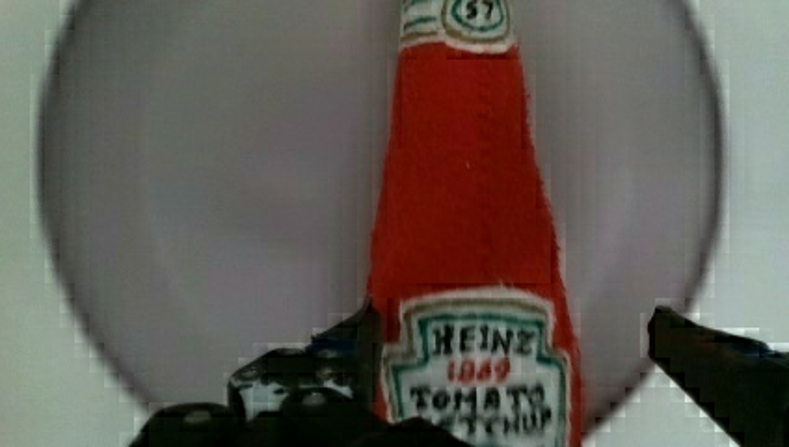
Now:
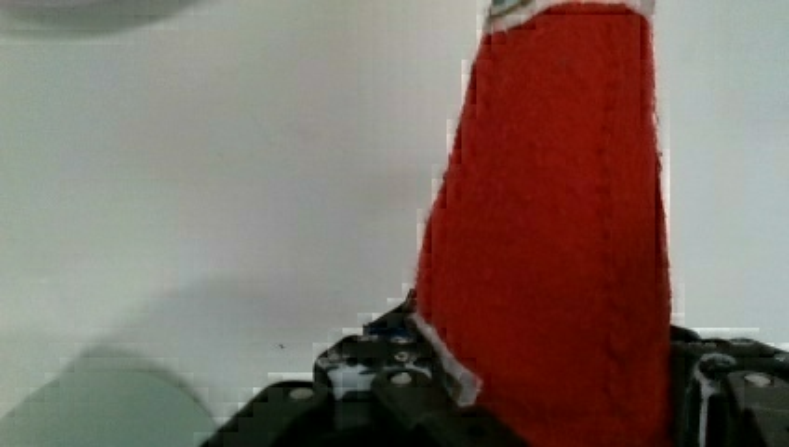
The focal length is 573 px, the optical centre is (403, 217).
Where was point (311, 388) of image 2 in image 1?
on the gripper
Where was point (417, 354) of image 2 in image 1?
on the gripper
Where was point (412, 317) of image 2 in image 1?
on the gripper
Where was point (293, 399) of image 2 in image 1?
on the gripper
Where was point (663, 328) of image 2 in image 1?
on the gripper
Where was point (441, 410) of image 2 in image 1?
on the gripper
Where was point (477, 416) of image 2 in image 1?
on the gripper
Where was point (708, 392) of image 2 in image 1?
on the gripper
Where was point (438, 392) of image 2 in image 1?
on the gripper
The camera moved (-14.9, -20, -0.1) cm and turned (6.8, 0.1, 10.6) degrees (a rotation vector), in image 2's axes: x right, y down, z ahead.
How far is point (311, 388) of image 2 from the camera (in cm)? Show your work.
In image 1: it moves with the camera, so can't triangulate
Depth ≈ 10.5 cm
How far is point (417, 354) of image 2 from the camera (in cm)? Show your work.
In image 1: it moves with the camera, so can't triangulate
Depth ≈ 12.3 cm
